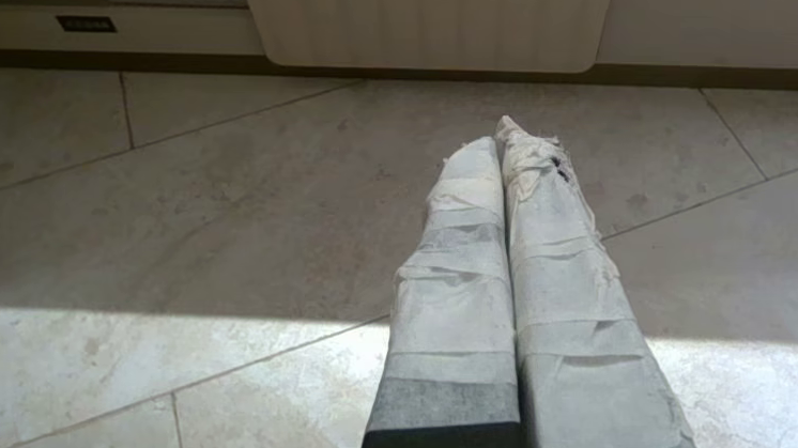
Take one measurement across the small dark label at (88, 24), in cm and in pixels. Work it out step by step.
True size ≈ 7.0 cm
Edges: (59, 23), (113, 25)
Size in pixels = √((113 - 59)² + (25 - 23)²) = 54 px
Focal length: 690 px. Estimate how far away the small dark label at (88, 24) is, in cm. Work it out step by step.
Distance from the camera = focal length · true size / size in pixels = 690 · 7.0 / 54 = 89.4 cm
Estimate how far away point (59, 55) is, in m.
0.951
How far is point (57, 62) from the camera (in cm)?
96.2
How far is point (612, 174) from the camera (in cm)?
84.9
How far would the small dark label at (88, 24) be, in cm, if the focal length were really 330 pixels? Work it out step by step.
Distance from the camera = focal length · true size / size in pixels = 330 · 7.0 / 54 = 42.8 cm
